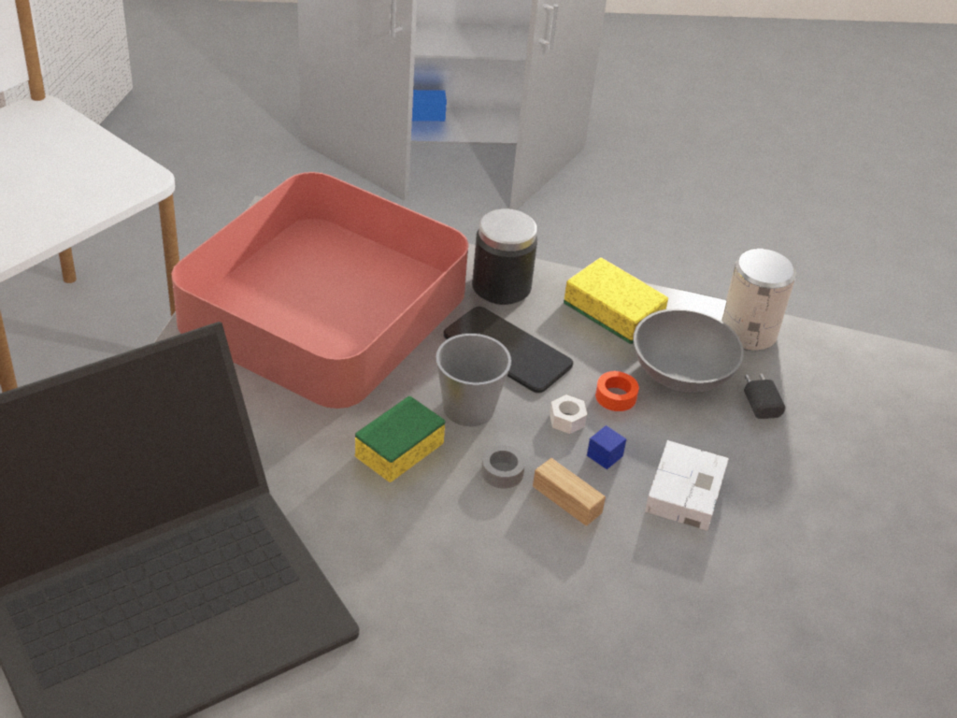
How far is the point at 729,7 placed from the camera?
402.2cm

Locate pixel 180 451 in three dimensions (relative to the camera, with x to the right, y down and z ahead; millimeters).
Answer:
(-308, 95, 1385)

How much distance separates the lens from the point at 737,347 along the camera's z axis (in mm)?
1627

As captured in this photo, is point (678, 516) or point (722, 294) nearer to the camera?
point (678, 516)

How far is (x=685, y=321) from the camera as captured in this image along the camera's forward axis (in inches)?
65.69

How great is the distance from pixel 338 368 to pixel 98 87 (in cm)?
209.0

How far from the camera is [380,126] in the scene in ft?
10.338

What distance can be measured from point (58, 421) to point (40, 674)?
243 mm

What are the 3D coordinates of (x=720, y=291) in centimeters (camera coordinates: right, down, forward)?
(55.3, -15.5, 306.4)

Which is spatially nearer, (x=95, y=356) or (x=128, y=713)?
(x=128, y=713)

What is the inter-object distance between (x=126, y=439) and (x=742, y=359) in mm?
721

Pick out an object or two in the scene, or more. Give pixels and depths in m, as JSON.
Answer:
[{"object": "sponge", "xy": [399, 438], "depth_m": 1.474}]

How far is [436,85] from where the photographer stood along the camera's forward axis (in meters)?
3.498

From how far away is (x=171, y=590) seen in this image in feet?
4.376

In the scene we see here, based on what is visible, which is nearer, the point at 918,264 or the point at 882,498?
the point at 882,498

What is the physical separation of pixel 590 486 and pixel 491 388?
6.19 inches

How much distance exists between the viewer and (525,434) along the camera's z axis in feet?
5.076

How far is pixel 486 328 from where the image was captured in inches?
65.60
